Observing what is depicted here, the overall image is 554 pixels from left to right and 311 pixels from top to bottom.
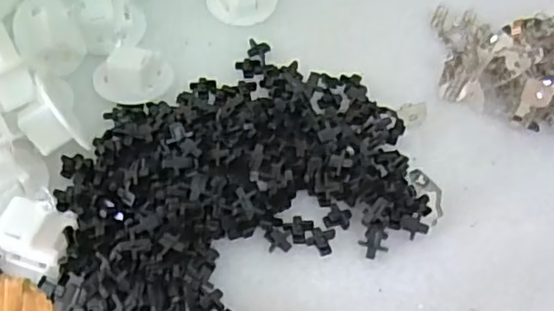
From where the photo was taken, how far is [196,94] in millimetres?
264

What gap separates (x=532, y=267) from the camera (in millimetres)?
228

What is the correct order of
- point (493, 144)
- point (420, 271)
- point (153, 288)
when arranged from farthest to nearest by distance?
point (493, 144)
point (420, 271)
point (153, 288)

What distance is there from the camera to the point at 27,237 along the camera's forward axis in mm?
208

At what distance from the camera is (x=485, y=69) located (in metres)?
0.277

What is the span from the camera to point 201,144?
239mm

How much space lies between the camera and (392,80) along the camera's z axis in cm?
28.1

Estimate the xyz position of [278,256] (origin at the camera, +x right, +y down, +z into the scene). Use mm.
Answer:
(0, 36, 226)

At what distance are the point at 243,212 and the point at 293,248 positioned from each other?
2.2 centimetres

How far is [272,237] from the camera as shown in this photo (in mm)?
229

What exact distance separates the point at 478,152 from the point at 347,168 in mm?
59

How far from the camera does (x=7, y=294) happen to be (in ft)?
0.686

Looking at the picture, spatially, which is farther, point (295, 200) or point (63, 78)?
point (63, 78)

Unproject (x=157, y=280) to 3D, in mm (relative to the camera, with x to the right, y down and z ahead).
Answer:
(-39, 41, 207)

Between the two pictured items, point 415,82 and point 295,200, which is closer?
point 295,200

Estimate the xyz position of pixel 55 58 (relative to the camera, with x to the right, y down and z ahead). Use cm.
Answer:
(-9.1, -4.0, 26.1)

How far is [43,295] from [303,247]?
0.090 m

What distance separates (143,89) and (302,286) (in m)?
0.102

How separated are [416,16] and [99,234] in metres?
0.177

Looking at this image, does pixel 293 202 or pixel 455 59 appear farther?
pixel 455 59

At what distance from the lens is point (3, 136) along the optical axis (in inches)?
8.83

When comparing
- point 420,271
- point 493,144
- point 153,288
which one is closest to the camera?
point 153,288

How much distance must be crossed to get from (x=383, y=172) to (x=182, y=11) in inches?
4.83
